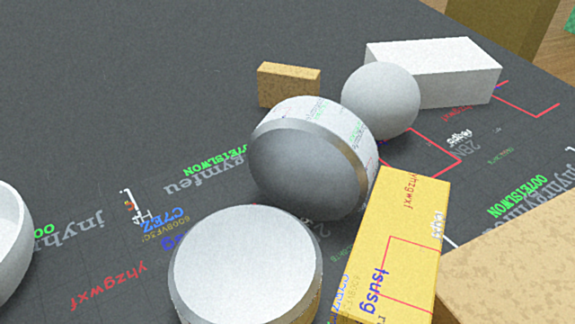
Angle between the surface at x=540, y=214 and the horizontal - 0 degrees
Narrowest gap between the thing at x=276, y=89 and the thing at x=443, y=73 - 5.9 cm
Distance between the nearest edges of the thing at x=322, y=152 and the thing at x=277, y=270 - 2.0 cm
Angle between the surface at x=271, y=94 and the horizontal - 90 degrees
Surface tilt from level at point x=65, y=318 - 0 degrees
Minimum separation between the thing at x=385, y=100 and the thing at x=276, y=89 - 2.7 cm
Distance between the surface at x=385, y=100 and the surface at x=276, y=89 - 11.3 cm
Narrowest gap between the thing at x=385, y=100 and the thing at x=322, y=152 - 5.5 cm
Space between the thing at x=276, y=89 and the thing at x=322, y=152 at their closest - 9.0 cm
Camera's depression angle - 42 degrees
